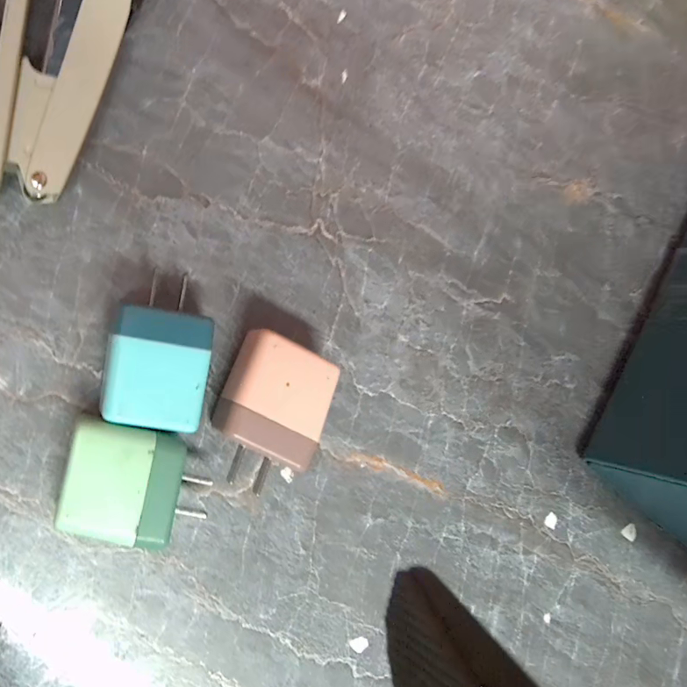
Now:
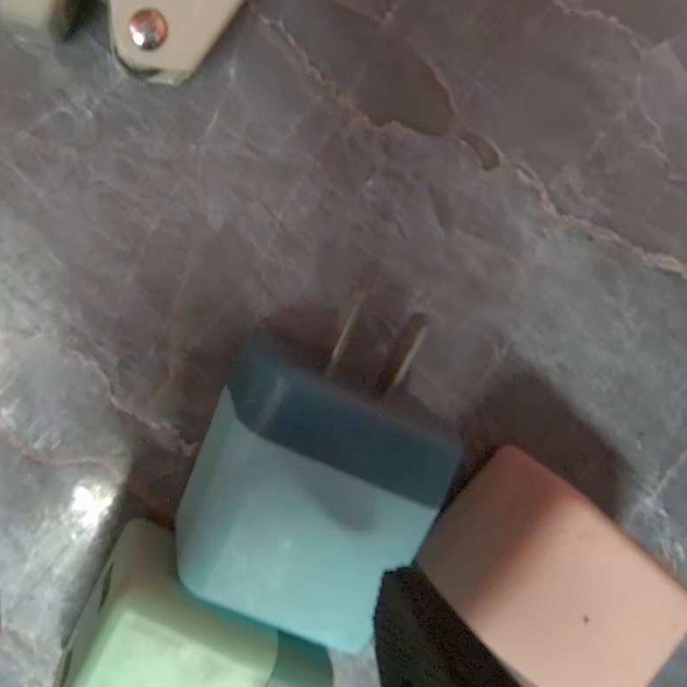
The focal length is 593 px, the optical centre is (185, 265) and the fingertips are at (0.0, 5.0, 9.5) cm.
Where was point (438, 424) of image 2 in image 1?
[204, 317]
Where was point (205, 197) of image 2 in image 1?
[80, 249]
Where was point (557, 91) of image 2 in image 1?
[227, 167]
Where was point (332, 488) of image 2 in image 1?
[164, 351]
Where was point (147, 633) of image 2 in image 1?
[93, 441]
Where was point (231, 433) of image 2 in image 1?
[112, 342]
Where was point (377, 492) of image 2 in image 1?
[184, 348]
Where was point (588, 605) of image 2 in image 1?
[286, 377]
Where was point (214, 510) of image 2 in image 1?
[113, 379]
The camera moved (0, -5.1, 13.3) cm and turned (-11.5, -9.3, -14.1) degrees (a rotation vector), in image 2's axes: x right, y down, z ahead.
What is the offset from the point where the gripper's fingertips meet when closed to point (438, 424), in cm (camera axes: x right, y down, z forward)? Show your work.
Match in image 1: (204, 317)
Lens distortion: small
Corrected for the turn = (204, 317) rotated by (11.5, 9.3, 14.1) degrees = (302, 214)
Disparity in y = 214 - 424 = -210 px
Pixels from centre = 214 - 265 = -51 px
Depth = (focal length · move down - pixels from centre · move ahead) / disparity = (593 · (-5.1) - (-51) · 13.3) / (-210) = (-3024.3 - (-678.3)) / (-210) = -2346 / (-210) = 11.2 cm
Right of the camera ≈ 4.7 cm
Down from the camera ≈ 2.8 cm
Offset = (right, down, depth) - fingertips = (4.7, 2.8, 11.2) - (0.0, 5.0, 9.5) = (4.7, -2.2, 1.7) cm
Between the fingers? no
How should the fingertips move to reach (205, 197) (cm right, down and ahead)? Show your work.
Match in image 1: (80, 249)
Lens distortion: small
Corrected for the turn = (80, 249) rotated by (11.5, 9.3, 14.1) degrees = (197, 116)
Disparity in y = 116 - 197 = -81 px
Pixels from centre = 116 - 265 = -149 px
Depth = (focal length · move down - pixels from centre · move ahead) / disparity = (593 · (-5.1) - (-149) · 13.3) / (-81) = (-3024.3 - (-1981.7)) / (-81) = -1042.6 / (-81) = 12.9 cm
Right of the camera = (x - centre x) · depth / focal length = (205 - 185) · 12.9 / 593 = 0.4 cm
Down from the camera = (y - centre y) · depth / focal length = (197 - 265) · 12.9 / 593 = -1.5 cm
Offset = (right, down, depth) - fingertips = (0.4, -1.5, 12.9) - (0.0, 5.0, 9.5) = (0.4, -6.5, 3.4) cm
Between the fingers? no
